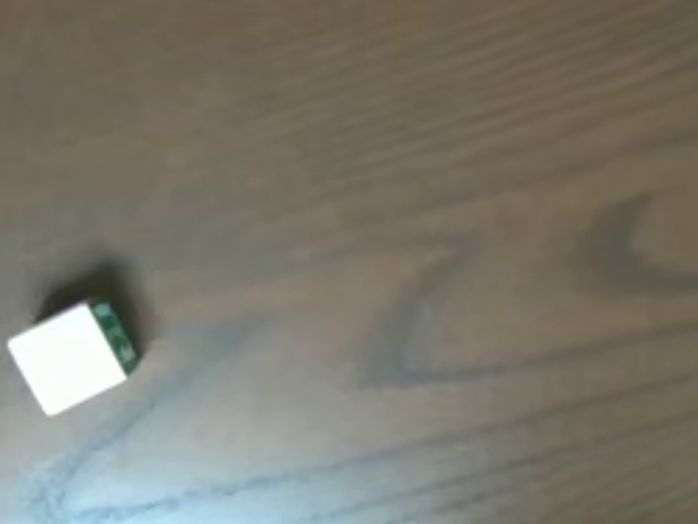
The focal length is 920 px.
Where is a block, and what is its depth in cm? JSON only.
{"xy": [71, 353], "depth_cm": 31.2}
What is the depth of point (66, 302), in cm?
33.9
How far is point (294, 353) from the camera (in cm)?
35.0
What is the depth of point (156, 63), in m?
0.331
